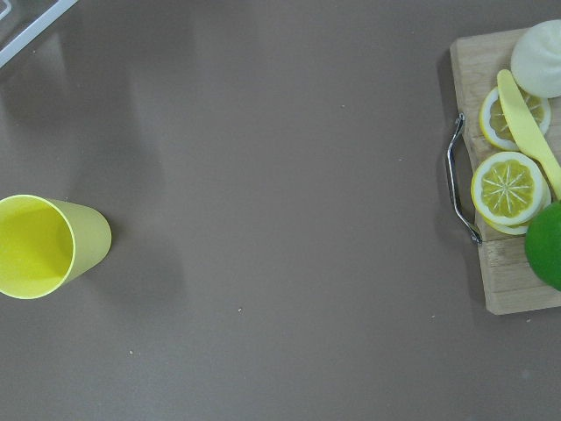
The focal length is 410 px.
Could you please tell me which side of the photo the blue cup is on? The left, but the cup is yellow.
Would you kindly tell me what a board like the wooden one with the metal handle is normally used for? It is normally used as a surface for cutting or serving food.
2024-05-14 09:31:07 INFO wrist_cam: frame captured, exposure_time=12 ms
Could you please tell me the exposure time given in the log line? 12 ms
What's the depth to the yellow cup at 44,246? Report lengths in cm. About 35.4 cm
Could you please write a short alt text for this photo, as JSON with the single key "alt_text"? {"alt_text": "A grey surface seen from above, with a yellow cup on its side at left and a wooden board holding lemon slices at right."}
please estimate depth for pixel 482,174
Report lengths in cm. About 32.8 cm
